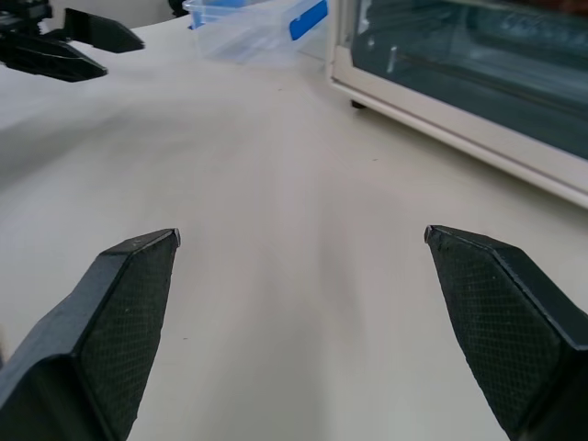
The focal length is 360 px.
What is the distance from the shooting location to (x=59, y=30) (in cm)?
30.1

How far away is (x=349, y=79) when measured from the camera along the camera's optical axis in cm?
32.5

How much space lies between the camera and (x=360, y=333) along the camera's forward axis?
18.8 cm

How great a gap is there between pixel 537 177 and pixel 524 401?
215mm

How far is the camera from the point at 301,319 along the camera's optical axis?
0.197 metres

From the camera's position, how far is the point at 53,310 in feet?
0.207

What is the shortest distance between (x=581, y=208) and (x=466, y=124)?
9.6 centimetres

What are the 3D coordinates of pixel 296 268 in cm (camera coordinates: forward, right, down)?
(22.3, 0.4, 3.0)

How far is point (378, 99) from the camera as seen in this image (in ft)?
1.037

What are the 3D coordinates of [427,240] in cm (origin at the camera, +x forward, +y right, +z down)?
(10.6, 4.1, 0.6)

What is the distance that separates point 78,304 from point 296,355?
0.137 metres

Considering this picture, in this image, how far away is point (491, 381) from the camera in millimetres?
73

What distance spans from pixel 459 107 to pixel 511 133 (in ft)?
0.139

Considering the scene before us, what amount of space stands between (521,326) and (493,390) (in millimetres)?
17

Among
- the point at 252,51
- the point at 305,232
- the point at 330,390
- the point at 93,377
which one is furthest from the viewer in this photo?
the point at 252,51

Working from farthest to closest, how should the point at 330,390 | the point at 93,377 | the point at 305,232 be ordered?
1. the point at 305,232
2. the point at 330,390
3. the point at 93,377

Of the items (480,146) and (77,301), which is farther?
(480,146)

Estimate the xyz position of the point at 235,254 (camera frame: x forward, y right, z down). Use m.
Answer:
(0.232, -0.034, 0.022)

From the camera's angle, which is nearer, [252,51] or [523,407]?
[523,407]

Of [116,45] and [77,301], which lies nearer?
[77,301]

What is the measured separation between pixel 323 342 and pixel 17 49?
299 mm

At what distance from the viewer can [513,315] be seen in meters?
0.066

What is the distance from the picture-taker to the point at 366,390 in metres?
0.165
